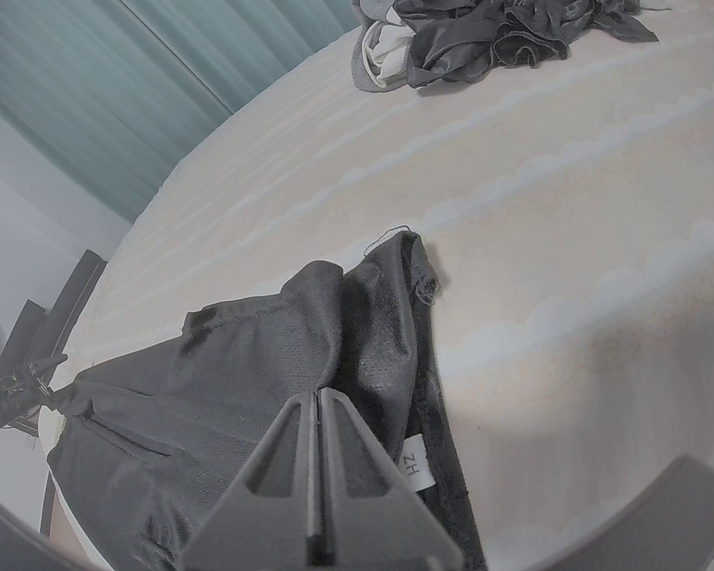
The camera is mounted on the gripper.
[INFO] pixel x=355, y=188 observed depth: 0.195 m.
[INFO] camera range to pixel x=485, y=389: 0.096 m.
[INFO] deeper object, pixel x=208, y=300 vs pixel x=220, y=433: Pixel x=208, y=300.
[INFO] range pixel x=485, y=389 to pixel x=135, y=183: 2.441 m.
